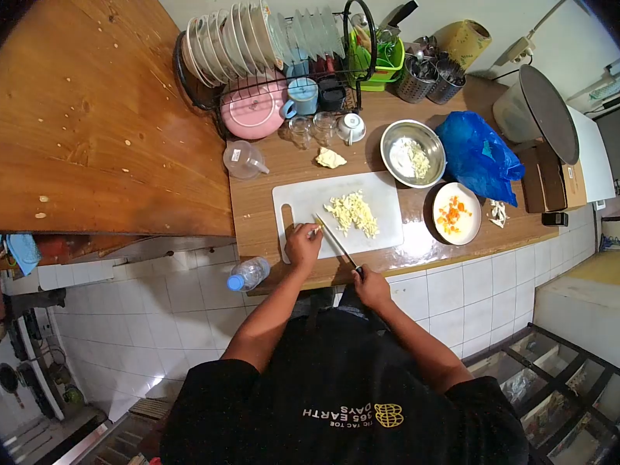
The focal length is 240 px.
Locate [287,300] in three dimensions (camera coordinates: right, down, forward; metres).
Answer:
(-0.049, 0.150, 0.515)

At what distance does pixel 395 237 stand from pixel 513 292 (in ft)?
5.135

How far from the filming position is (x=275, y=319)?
0.463 meters

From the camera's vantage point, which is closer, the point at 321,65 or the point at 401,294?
the point at 321,65

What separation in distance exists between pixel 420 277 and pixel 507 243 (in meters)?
0.760

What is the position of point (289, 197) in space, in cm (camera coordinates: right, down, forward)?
(-5.9, -10.3, 68.8)

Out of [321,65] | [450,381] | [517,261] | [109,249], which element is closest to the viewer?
[450,381]

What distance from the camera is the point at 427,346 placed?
406 millimetres

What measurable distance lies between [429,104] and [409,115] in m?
0.095

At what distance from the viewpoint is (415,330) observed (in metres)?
0.448

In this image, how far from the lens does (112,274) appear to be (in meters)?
1.277

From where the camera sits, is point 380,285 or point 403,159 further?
point 403,159

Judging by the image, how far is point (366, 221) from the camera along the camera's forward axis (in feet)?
2.198

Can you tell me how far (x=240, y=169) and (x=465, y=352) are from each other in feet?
6.091

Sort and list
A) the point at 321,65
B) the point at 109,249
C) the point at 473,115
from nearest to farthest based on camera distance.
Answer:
the point at 109,249, the point at 473,115, the point at 321,65

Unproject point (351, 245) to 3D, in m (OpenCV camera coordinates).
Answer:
(0.119, 0.038, 0.675)

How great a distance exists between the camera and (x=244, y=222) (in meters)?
0.697

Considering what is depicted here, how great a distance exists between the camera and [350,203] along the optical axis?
2.219ft

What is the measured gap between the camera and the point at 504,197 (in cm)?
52.4

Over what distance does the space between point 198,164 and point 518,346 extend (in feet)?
7.664

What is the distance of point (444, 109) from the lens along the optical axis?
0.660 meters

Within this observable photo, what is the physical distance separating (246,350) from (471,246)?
746mm

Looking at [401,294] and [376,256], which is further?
[401,294]
